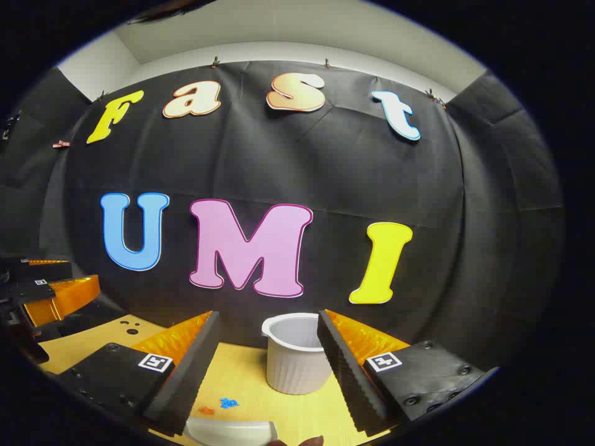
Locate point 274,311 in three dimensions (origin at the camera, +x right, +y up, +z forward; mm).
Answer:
(-66, -325, 584)

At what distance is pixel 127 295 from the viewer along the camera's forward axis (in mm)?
525

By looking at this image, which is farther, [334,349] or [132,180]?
[132,180]

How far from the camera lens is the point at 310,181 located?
0.568 metres

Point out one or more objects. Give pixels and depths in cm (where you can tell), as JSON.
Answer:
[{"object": "white dustpan", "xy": [231, 431]}, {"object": "white ribbed bin", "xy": [296, 362], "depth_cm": 31.9}]

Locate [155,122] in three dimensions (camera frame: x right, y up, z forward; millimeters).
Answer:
(-491, 422, 490)

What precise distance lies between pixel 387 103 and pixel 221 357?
1228 mm

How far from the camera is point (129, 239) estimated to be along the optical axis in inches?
19.99

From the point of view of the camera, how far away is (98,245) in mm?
484

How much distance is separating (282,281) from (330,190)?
0.339 metres

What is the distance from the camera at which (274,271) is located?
566mm

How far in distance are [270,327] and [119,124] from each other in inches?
39.45

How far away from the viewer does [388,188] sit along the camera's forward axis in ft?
1.947

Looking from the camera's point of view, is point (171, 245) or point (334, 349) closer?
point (334, 349)

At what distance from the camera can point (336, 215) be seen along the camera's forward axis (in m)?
0.574

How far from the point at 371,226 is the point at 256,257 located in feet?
1.194

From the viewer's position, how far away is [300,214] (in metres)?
0.553
